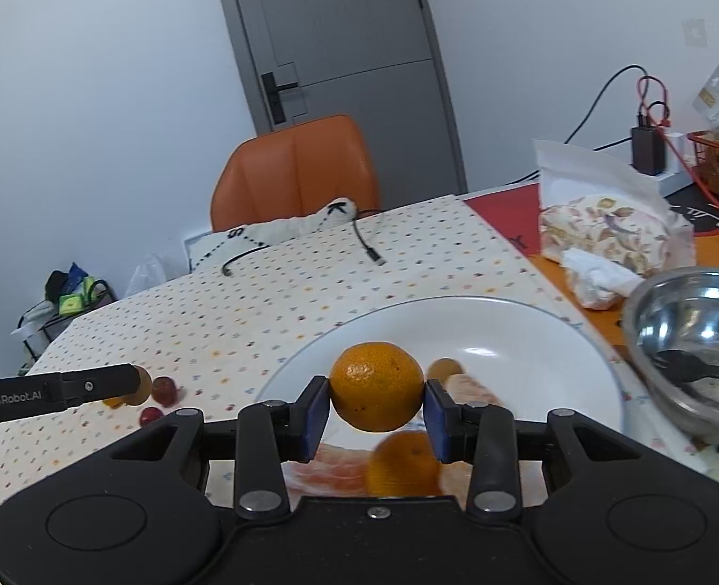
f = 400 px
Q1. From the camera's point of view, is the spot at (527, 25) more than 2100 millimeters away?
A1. nope

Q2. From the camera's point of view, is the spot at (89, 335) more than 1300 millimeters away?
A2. nope

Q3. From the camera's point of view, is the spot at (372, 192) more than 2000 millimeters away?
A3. nope

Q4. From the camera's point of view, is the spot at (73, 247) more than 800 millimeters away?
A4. yep

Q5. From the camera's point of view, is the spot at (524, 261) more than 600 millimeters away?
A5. nope

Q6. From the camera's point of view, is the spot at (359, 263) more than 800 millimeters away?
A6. nope

